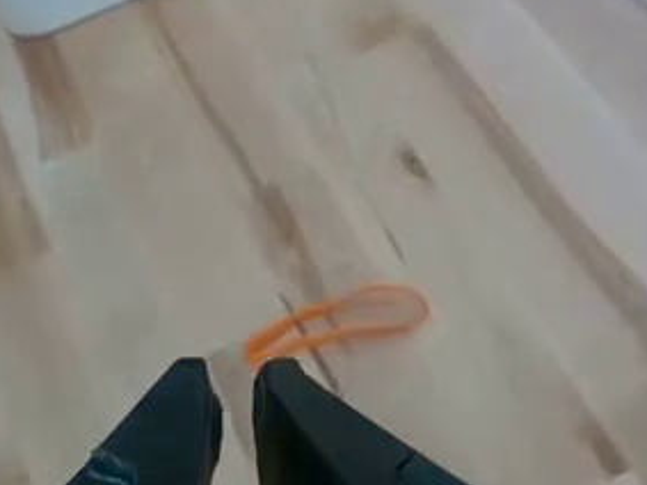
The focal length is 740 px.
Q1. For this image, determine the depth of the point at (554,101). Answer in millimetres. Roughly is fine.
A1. 379

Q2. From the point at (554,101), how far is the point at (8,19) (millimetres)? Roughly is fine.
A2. 280

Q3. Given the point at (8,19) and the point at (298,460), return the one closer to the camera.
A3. point at (298,460)

